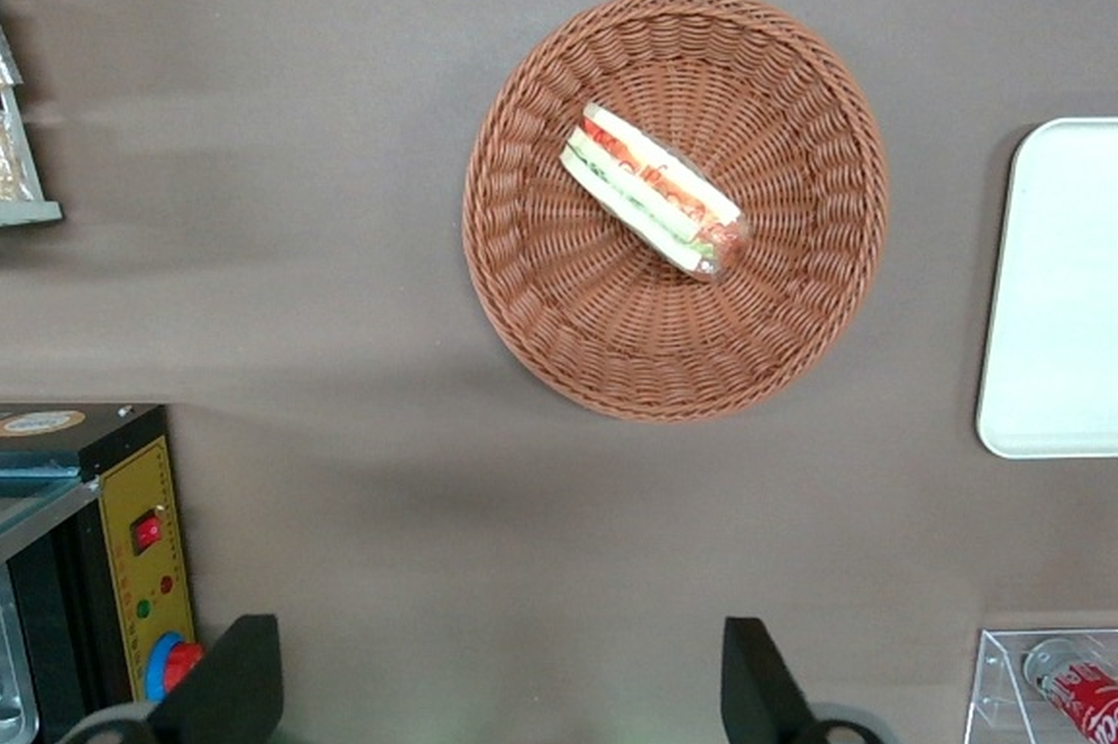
### Would the cream tray near <1082, 283> mostly fit inside a crop of the image's left half?
No.

### Is it false that the sandwich is bigger than the round reddish-brown basket near <522, 283> in real life?
Yes.

### If the left arm grips the sandwich across its width and the right arm grips the round reddish-brown basket near <522, 283> the same way, which arm's gripper is open wider, left arm or right arm?
Right arm.

### Which border of the frame, right or left, lies nearest the cream tray near <1082, 283>?
Right.

